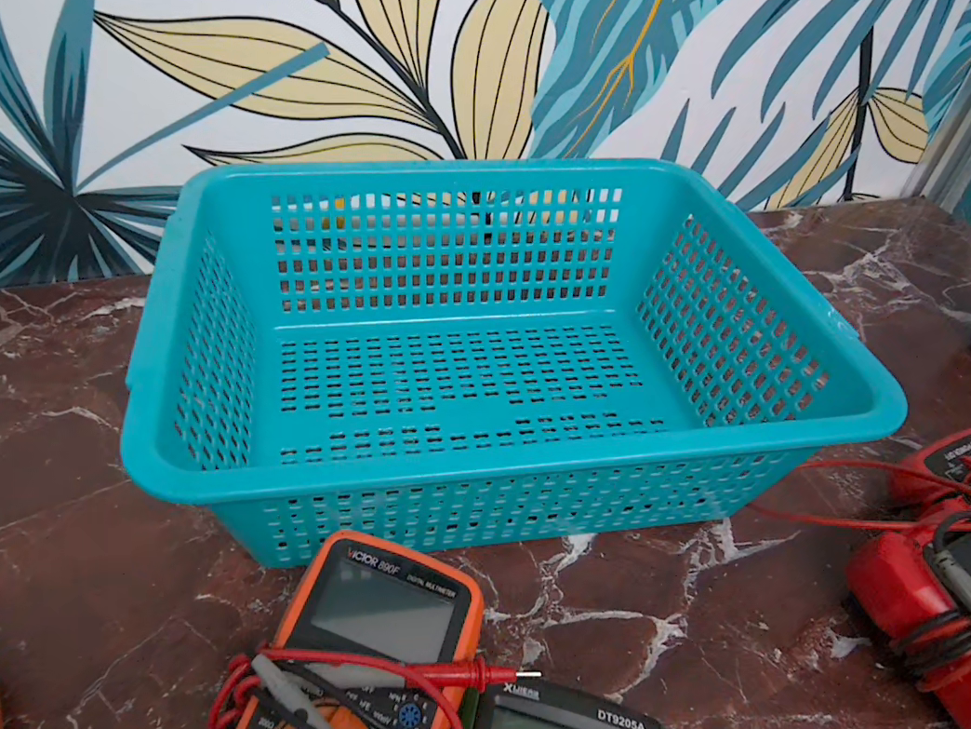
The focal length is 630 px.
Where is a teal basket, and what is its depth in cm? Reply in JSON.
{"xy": [457, 353], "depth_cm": 45.8}
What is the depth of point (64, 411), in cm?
40.1
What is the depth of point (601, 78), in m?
0.551
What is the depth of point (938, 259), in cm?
60.2
